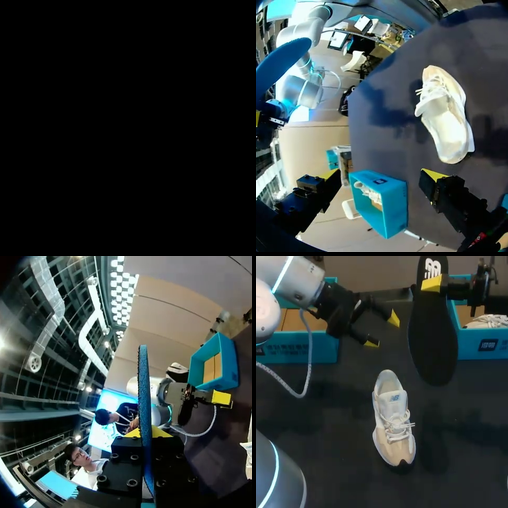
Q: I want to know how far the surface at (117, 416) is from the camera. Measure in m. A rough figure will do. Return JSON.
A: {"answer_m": 1.3}
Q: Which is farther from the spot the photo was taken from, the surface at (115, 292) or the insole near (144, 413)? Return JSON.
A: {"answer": "surface at (115, 292)"}
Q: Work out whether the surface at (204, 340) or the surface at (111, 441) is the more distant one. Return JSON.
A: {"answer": "surface at (204, 340)"}
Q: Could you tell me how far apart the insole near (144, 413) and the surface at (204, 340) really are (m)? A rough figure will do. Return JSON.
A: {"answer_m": 2.8}
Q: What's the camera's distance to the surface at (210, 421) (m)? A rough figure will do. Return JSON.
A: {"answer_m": 0.5}
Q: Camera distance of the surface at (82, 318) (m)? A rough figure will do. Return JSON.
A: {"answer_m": 4.6}
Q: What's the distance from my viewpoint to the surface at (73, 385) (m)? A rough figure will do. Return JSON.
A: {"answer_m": 6.1}
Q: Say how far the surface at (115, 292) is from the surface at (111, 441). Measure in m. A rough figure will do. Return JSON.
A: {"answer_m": 6.1}
